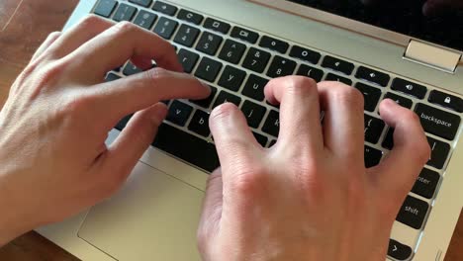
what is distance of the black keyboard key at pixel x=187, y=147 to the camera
The black keyboard key at pixel x=187, y=147 is at a depth of 51.4 centimetres.
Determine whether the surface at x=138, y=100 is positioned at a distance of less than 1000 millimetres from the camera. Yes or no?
Yes
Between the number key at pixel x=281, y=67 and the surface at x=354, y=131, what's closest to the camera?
Of the number key at pixel x=281, y=67 and the surface at x=354, y=131, nearest the camera position is the surface at x=354, y=131.
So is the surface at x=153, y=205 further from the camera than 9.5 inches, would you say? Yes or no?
Yes
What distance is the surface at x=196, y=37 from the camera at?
The z-distance from the camera to the surface at x=196, y=37 is 55.0 centimetres.
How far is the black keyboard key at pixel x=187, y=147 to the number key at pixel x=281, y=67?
Taking depth into account, the black keyboard key at pixel x=187, y=147 and the number key at pixel x=281, y=67 are 8.9 centimetres apart.
